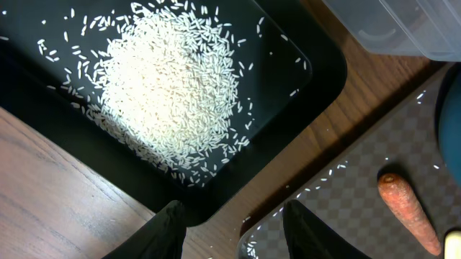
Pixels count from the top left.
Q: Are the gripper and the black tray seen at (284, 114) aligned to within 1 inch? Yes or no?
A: No.
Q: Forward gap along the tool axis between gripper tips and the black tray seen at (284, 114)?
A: 12.4 centimeters.
